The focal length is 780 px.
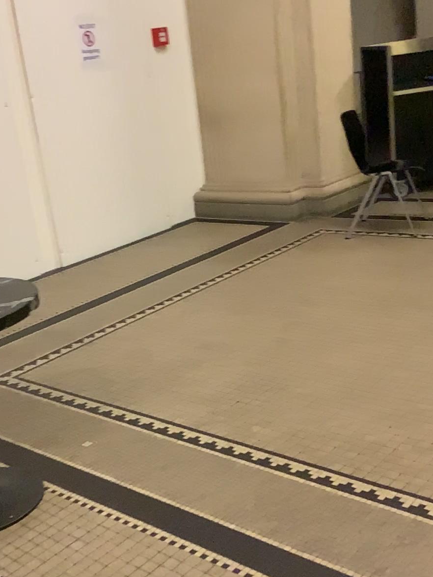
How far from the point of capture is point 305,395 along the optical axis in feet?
10.4

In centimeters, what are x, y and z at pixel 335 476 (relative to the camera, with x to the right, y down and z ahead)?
(39, 62, 258)

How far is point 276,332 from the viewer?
388 cm

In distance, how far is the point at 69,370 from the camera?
3.70m

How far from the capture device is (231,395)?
3.25 metres

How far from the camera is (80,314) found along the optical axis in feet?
14.7

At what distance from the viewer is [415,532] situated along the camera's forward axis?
2239mm

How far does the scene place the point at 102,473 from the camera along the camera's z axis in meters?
2.75

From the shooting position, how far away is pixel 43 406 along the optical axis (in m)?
3.34

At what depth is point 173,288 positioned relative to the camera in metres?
4.79

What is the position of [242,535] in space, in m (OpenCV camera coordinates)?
(0.08, 0.73, 2.31)
